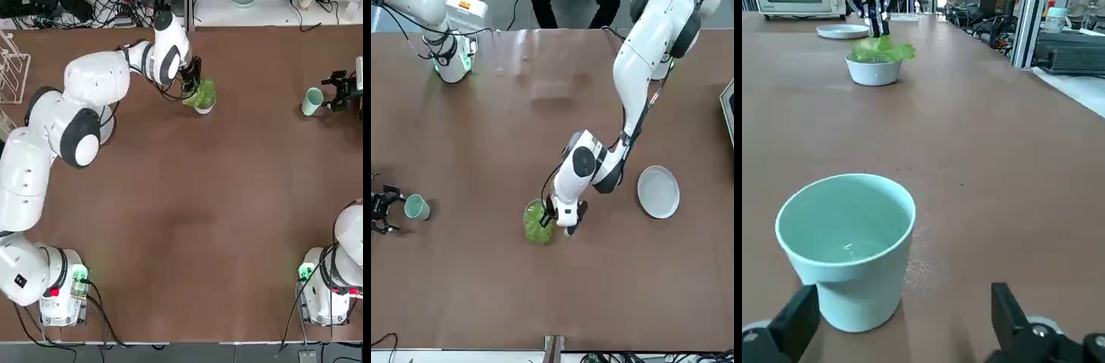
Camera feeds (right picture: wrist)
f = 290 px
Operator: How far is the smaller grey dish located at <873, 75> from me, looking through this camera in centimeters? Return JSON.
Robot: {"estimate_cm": 57.6}
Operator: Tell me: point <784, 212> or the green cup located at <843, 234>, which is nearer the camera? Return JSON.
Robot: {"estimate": "point <784, 212>"}
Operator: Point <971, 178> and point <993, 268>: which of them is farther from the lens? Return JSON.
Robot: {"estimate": "point <971, 178>"}
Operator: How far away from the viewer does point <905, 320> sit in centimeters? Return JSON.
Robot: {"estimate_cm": 20.0}
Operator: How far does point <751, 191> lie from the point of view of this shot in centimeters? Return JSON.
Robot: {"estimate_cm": 30.8}
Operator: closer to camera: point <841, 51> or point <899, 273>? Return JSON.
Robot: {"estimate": "point <899, 273>"}
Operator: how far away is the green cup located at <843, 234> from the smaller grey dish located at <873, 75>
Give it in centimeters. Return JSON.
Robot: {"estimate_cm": 43.8}
